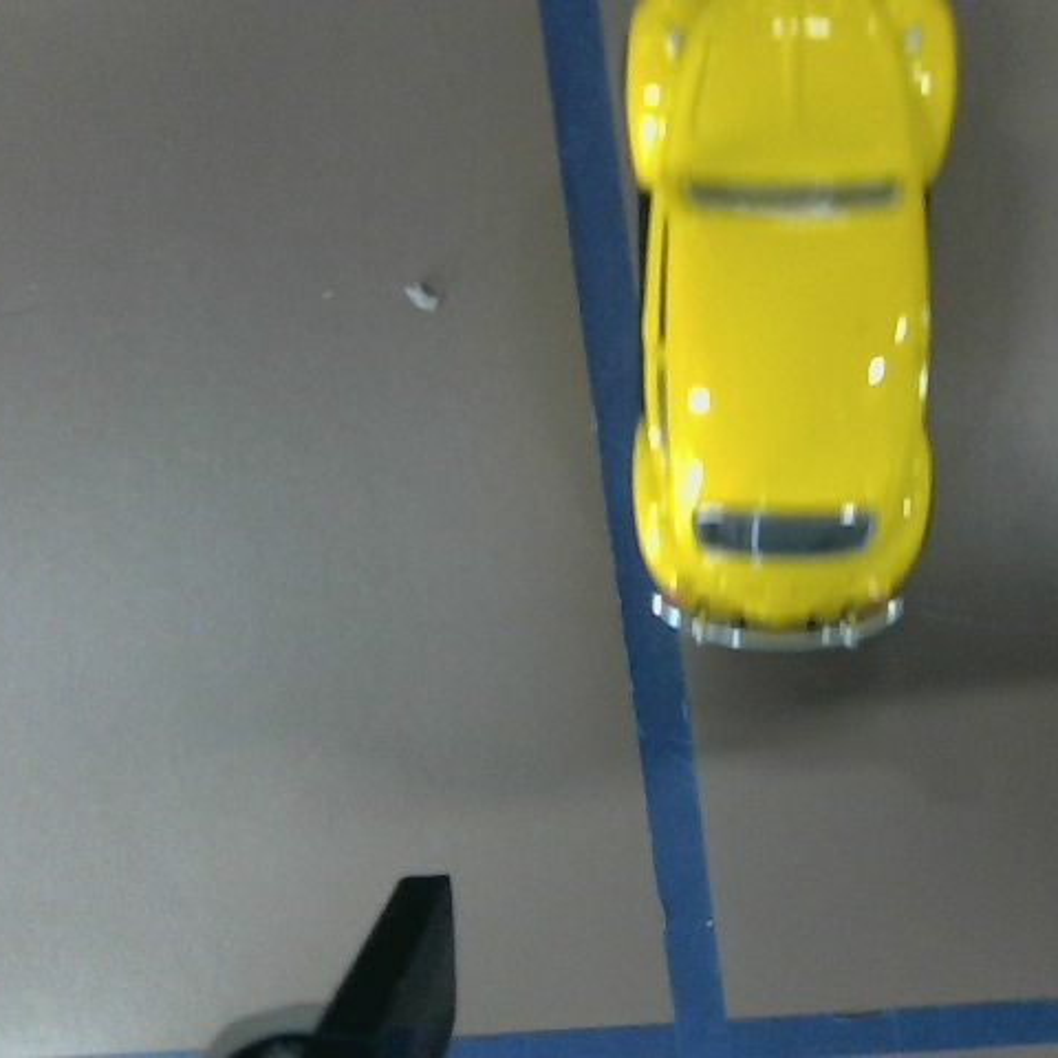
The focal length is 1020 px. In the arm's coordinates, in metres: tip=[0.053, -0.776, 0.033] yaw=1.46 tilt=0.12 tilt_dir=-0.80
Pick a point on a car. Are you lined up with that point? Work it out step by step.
Car: at (790, 122)
Spot straight below the gripper: (759, 811)
Error right in the picture ≈ 0.003 m
Error up in the picture ≈ 0.115 m
Picture right, in the arm's axes = (cos(yaw), sin(yaw)) = (cos(1.46), sin(1.46)) = (0.111, 0.994)
Picture up, in the arm's axes = (-sin(yaw), cos(yaw)) = (-0.994, 0.111)
Move = error right · picture right + error up · picture up = 0.003 · (0.111, 0.994) + 0.115 · (-0.994, 0.111) = (-0.114, 0.016) m
New position = tip + move = (0.053, -0.776) + (-0.114, 0.016) = (-0.061, -0.760) m
Distance to move = √((-0.114)² + 0.016²) = 0.115 m
Lined up (within 0.02 m)? 0.115 ≥ 0.02, so no
